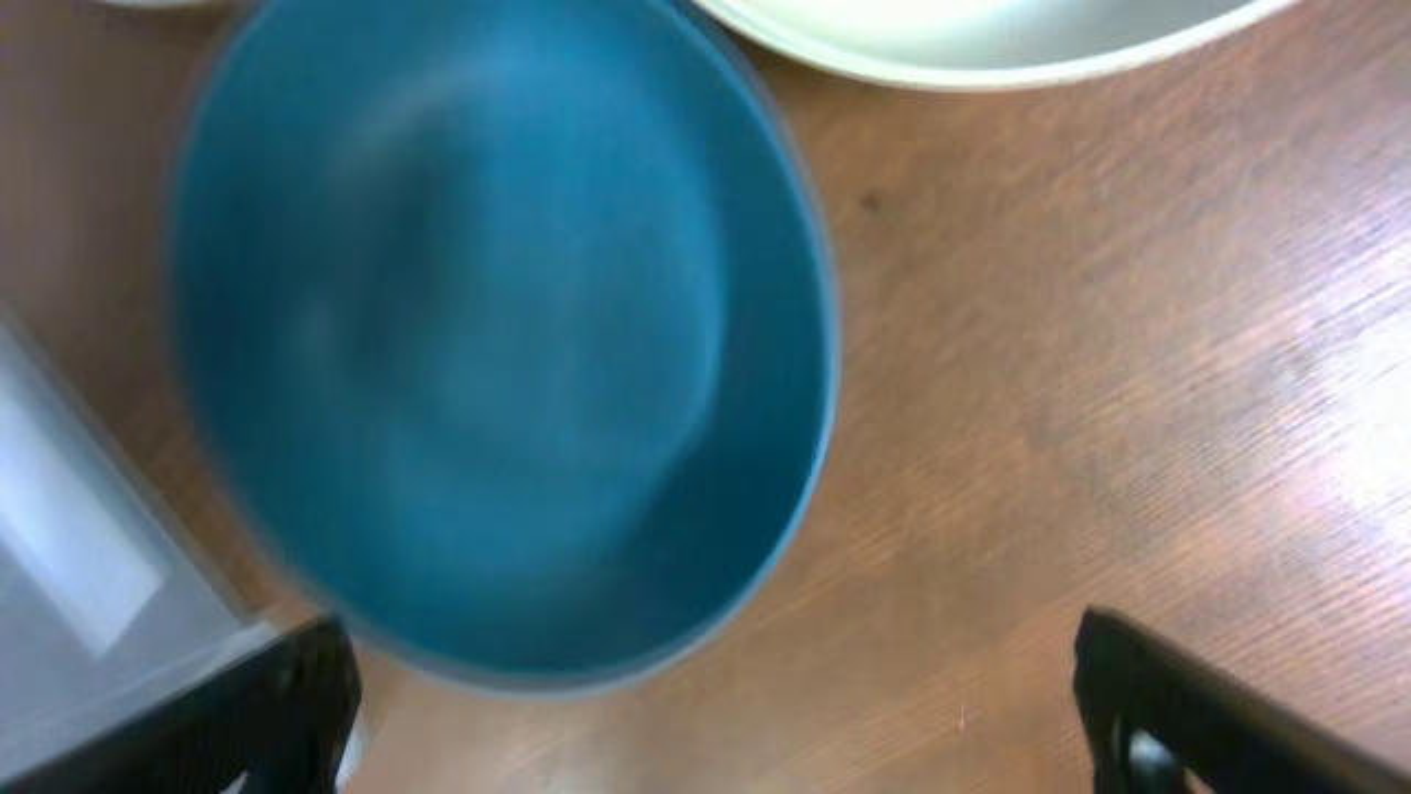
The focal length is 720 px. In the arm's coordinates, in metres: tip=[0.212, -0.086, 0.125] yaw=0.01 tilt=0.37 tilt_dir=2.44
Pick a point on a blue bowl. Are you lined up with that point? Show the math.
Blue bowl: at (501, 283)
Where the gripper would land: (814, 447)
Error right in the picture ≈ -0.103 m
Error up in the picture ≈ 0.044 m
Picture right, in the arm's axes = (cos(yaw), sin(yaw)) = (cos(0.01), sin(0.01)) = (1.000, 0.010)
Picture up, in the arm's axes = (-sin(yaw), cos(yaw)) = (-0.010, 1.000)
Move = error right × picture right + error up × picture up = -0.103 × (1.000, 0.010) + 0.044 × (-0.010, 1.000) = (-0.103, 0.043) m
New position = tip + move = (0.212, -0.086) + (-0.103, 0.043) = (0.109, -0.043) m
Distance to move = √((-0.103)² + 0.043²) = 0.112 m
Lined up (within 0.02 m)? 0.112 ≥ 0.02, so no
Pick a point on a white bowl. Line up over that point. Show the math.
White bowl: at (953, 45)
Where the gripper would land: (814, 447)
Error right in the picture ≈ 0.031 m
Error up in the picture ≈ 0.106 m
Picture right, in the arm's axes = (cos(yaw), sin(yaw)) = (cos(0.01), sin(0.01)) = (1.000, 0.010)
Picture up, in the arm's axes = (-sin(yaw), cos(yaw)) = (-0.010, 1.000)
Move = error right × picture right + error up × picture up = 0.031 × (1.000, 0.010) + 0.106 × (-0.010, 1.000) = (0.030, 0.106) m
New position = tip + move = (0.212, -0.086) + (0.030, 0.106) = (0.242, 0.020) m
Distance to move = √(0.030² + 0.106²) = 0.110 m
Lined up to begin with (within 0.02 m)? 0.110 ≥ 0.02, so no
